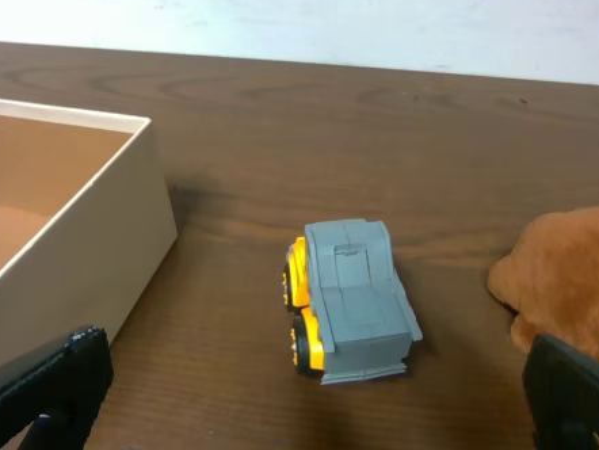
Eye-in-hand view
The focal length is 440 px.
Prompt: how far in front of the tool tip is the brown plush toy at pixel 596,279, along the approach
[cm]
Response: Approx. 11.8 cm.

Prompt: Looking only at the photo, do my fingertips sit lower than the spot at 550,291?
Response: Yes.

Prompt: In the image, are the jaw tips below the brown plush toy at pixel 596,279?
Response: Yes.

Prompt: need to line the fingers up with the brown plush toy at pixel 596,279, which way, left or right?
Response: For the brown plush toy at pixel 596,279, it's right.

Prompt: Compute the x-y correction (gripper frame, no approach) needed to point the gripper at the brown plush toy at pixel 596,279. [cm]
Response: In the tool frame, pointing the fingers straight at the brown plush toy at pixel 596,279 calls for a shift of 14.7 cm to the right and 5.8 cm down.

